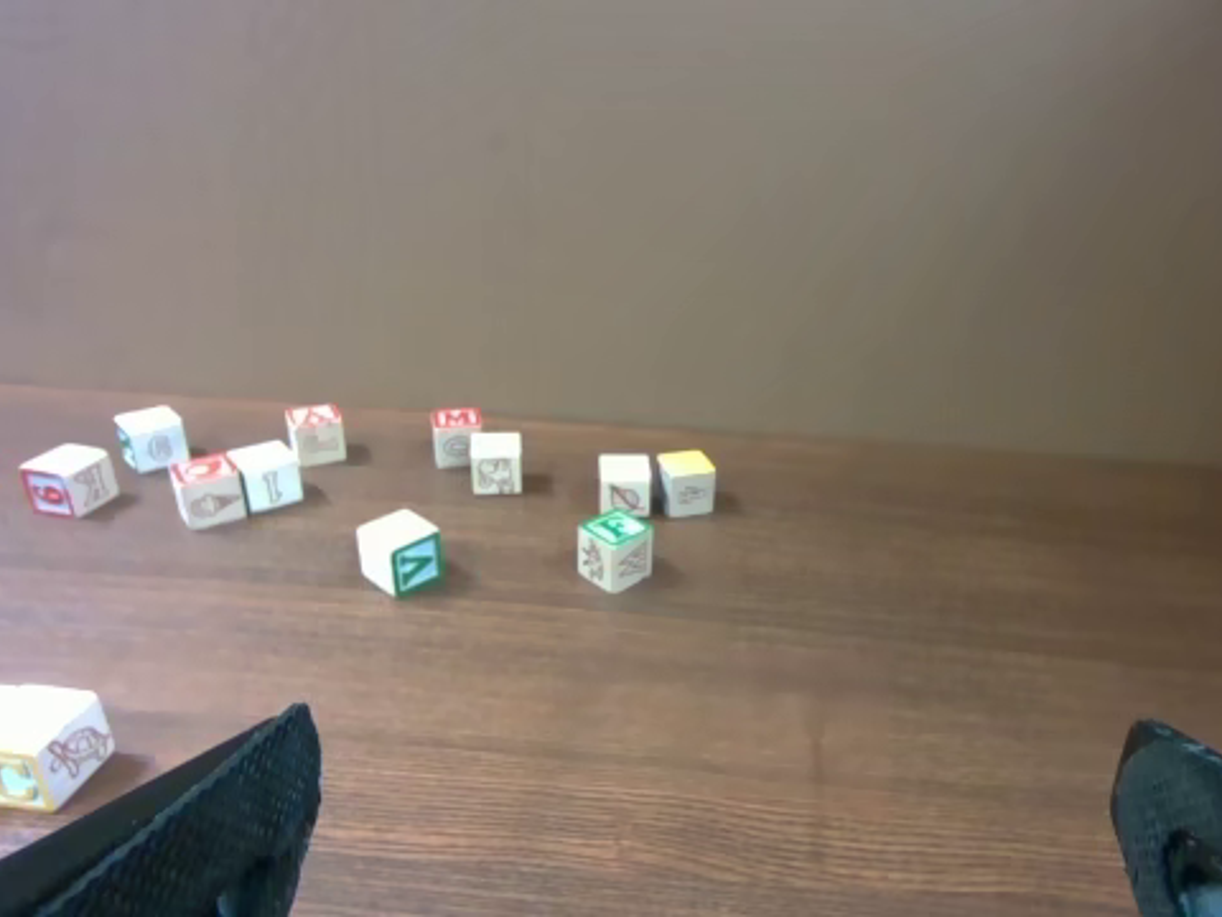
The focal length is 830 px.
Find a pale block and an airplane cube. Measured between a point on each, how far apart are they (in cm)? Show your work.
Pale block: at (271, 469), depth: about 47.6 cm
Airplane cube: at (67, 475), depth: about 45.2 cm
Difference in the image plane: about 10.1 cm
Depth difference = 47.6 - 45.2 = 2.4 cm
Straight-line distance = sqrt(difference in the image plane^2 + depth difference^2) = sqrt(10.1^2 + 2.4^2) = 10.4 cm
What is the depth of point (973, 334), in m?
0.60
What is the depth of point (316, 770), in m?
0.10
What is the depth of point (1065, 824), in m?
0.32
